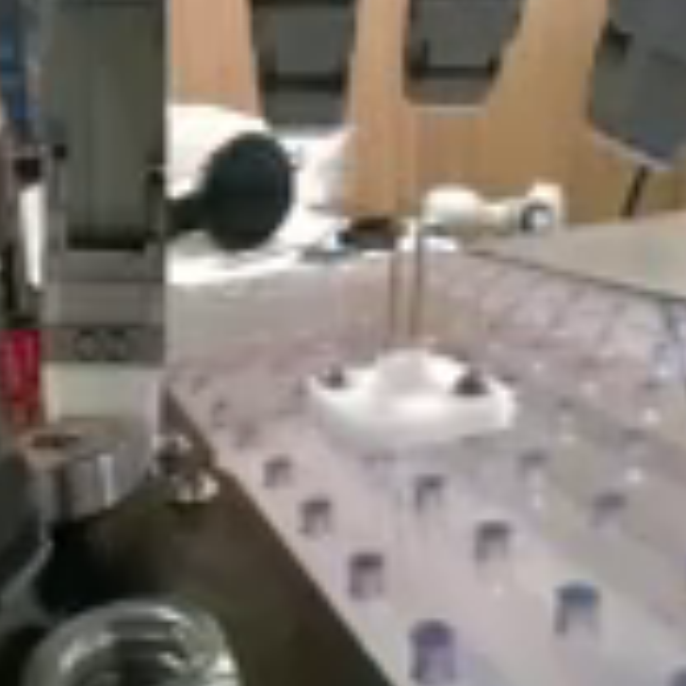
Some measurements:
Checking the surface at 596,319 against the surface at 412,412, the one with less depth is the surface at 412,412.
The estimated depth of the surface at 168,530 from the camera is 15 cm.
Of the surface at 636,240 and the surface at 82,570, the one in front from the camera's view is the surface at 82,570.
The distance from the camera to the surface at 451,366 is 23 cm.
The surface at 432,359 sits 24 cm from the camera.
